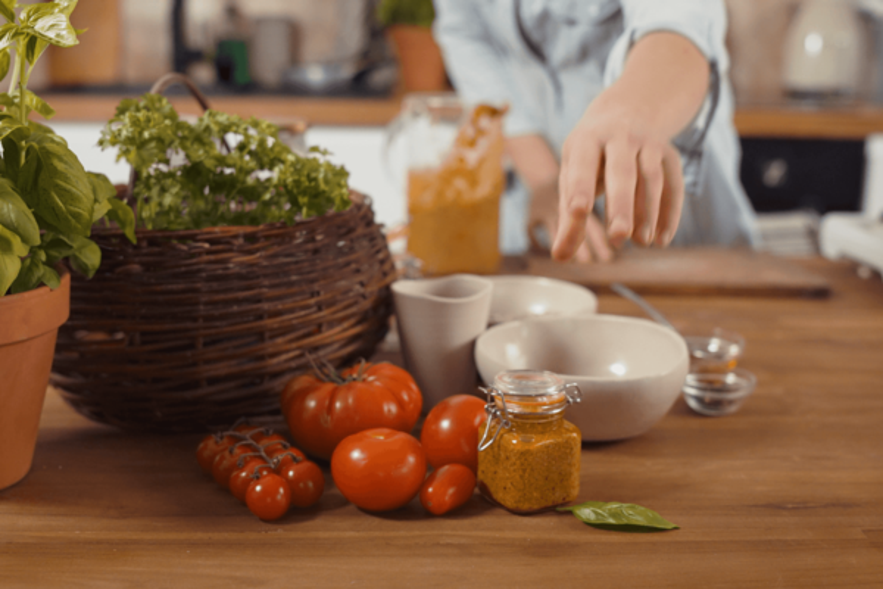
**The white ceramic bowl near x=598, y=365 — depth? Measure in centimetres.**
It's about 99.2 centimetres away.

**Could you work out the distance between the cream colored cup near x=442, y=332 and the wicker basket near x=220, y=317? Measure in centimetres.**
Looks like 17.1 centimetres.

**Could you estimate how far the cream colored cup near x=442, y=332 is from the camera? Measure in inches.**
37.7 inches from the camera.

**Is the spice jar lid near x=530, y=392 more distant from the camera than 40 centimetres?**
Yep

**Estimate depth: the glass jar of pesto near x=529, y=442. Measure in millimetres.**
The camera is 812 millimetres from the glass jar of pesto near x=529, y=442.

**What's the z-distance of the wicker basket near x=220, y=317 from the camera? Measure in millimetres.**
I'd estimate 897 millimetres.

